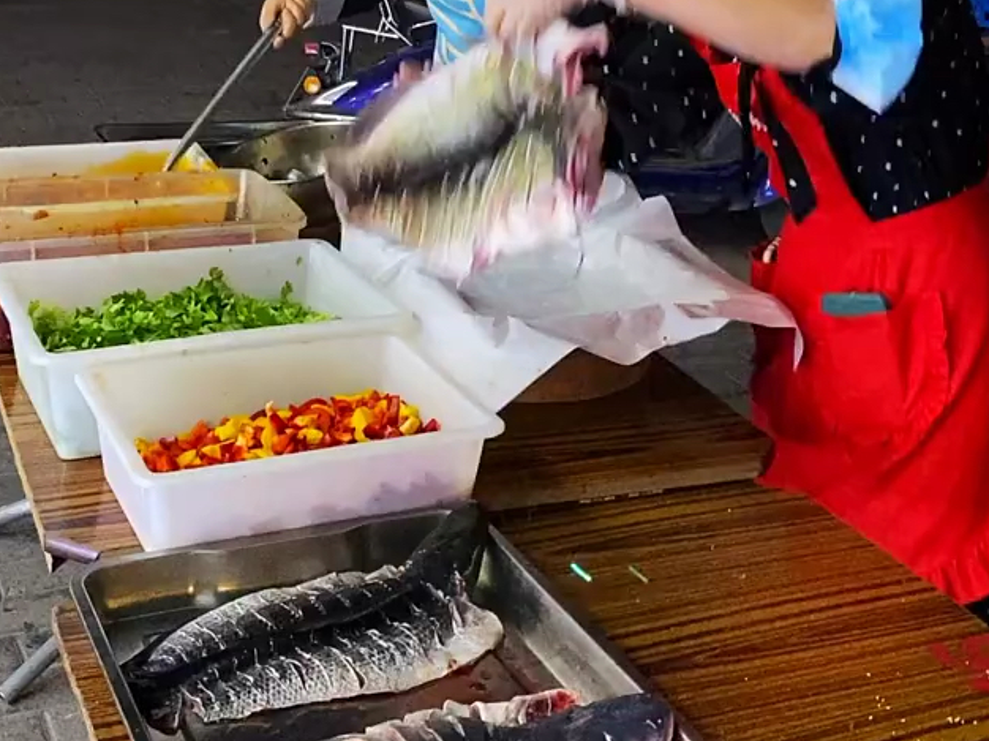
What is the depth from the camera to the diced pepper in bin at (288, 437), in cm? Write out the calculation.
Edge pixels: (137, 452), (418, 408)
True span across the line of sight ≈ 34.0 cm
Span in pixels = sqrt((418 - 137)^2 + (452 - 408)^2) = 284 px
Focal length ≈ 1560 px
Distance = focal length * true span / span in pixels = 1560 * 34.0 / 284 = 186.8 cm
